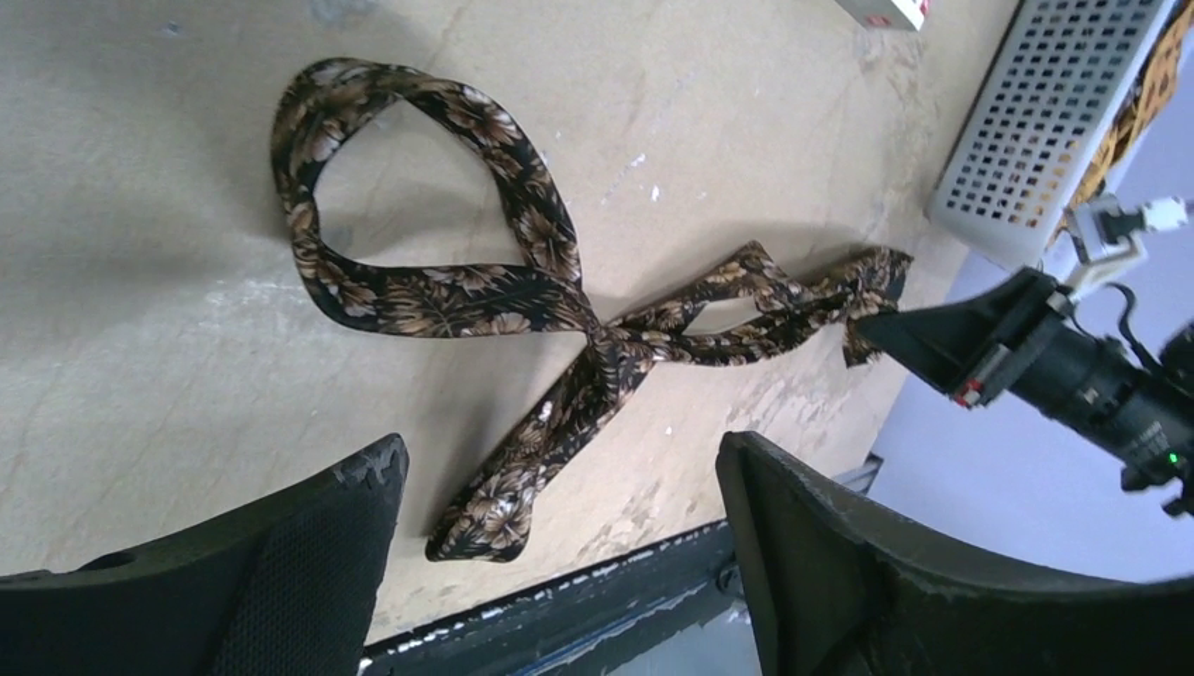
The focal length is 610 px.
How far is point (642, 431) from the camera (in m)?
0.364
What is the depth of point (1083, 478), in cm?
69.4
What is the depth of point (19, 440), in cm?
15.0
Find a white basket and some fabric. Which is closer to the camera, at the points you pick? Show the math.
White basket: pixel (1080, 41), depth ~ 46.6 cm
Fabric: pixel (449, 302), depth ~ 19.4 cm
Depths: 19.4 < 46.6
Closer: fabric
